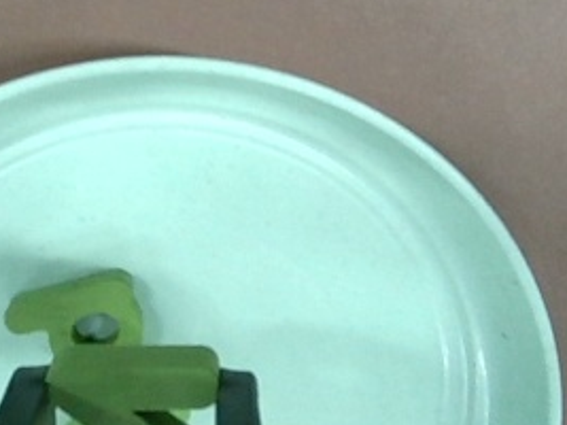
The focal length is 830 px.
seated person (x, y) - no seated person visible
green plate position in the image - 347,230
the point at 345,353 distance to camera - 22.3 cm
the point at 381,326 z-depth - 22.1 cm
